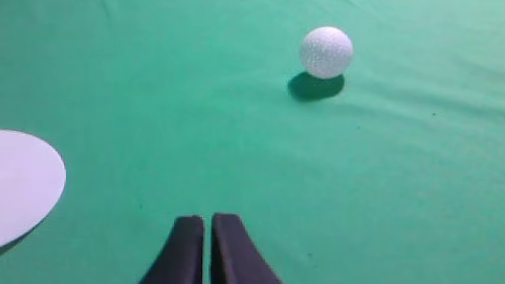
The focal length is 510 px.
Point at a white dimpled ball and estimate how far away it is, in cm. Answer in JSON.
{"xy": [327, 51], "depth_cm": 38.3}
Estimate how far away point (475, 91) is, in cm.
37.7
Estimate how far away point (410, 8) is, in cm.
49.2
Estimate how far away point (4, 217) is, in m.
0.320
